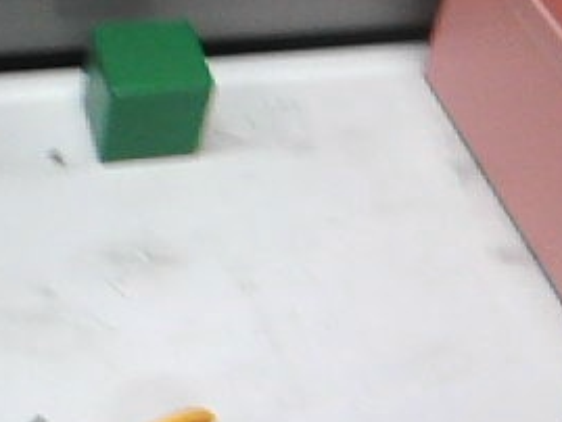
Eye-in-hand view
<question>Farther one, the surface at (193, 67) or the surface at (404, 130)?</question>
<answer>Comparing the surface at (404, 130) and the surface at (193, 67), the more distant object is the surface at (404, 130).</answer>
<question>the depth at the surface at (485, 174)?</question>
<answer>The distance from the camera to the surface at (485, 174) comes out to 519 mm.</answer>
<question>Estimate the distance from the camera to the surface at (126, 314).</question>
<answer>The camera depth at the surface at (126, 314) is 425 mm.</answer>
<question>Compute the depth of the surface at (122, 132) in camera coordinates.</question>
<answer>The z-distance from the camera to the surface at (122, 132) is 461 mm.</answer>
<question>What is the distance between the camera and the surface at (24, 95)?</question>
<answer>In this image, the depth of the surface at (24, 95) is roughly 493 mm.</answer>
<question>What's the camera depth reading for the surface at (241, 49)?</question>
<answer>The z-distance from the camera to the surface at (241, 49) is 546 mm.</answer>
